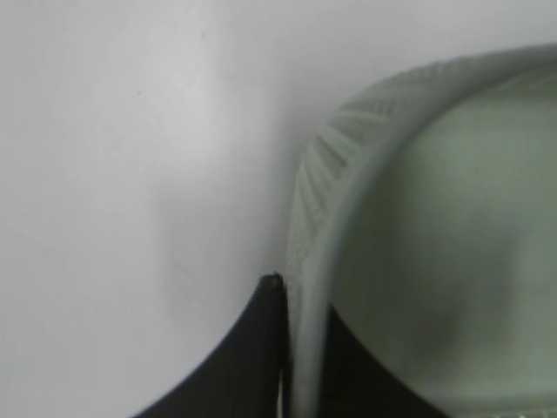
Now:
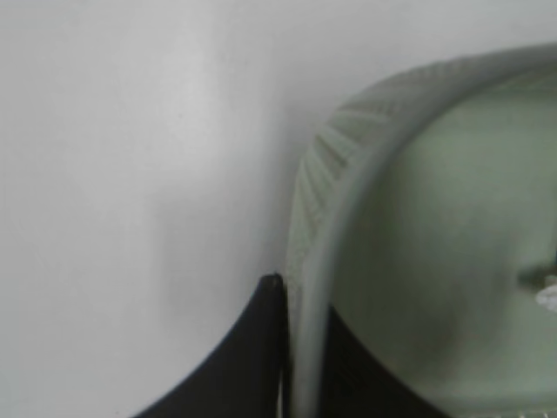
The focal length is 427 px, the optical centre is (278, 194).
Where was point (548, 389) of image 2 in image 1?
[530, 362]
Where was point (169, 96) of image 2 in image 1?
[125, 75]
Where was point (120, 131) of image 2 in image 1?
[78, 114]
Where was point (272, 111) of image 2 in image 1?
[233, 87]
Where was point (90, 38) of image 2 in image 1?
[41, 19]
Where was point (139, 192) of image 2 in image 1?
[102, 175]
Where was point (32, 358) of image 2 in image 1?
[7, 348]
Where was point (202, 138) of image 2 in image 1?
[162, 117]
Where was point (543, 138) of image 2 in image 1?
[511, 102]
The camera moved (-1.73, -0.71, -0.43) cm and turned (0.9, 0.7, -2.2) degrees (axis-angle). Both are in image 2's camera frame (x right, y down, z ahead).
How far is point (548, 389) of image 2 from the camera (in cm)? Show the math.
Match in image 1: (530, 362)
Lens distortion: small
Corrected for the turn = (530, 362) rotated by (-0.9, -0.7, 2.2) degrees = (518, 378)
Disparity in x = 518 - 548 = -30 px
Pixels from centre = 518 - 278 = 240 px
Depth = (focal length × move right - pixels from centre × move ahead) / disparity = (427 × (-1.73) - 240 × (-0.43)) / (-30) = (-738.71 - (-103.2)) / (-30) = -635.51 / (-30) = 21.2 cm
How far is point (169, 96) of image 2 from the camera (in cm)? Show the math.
Match in image 1: (125, 75)
Lens distortion: small
Corrected for the turn = (125, 75) rotated by (-0.9, -0.7, 2.2) degrees = (124, 76)
Disparity in x = 124 - 169 = -45 px
Pixels from centre = 124 - 278 = -154 px
Depth = (focal length × move right - pixels from centre × move ahead) / disparity = (427 × (-1.73) - (-154) × (-0.43)) / (-45) = (-738.71 - 66.22) / (-45) = -804.93 / (-45) = 17.9 cm
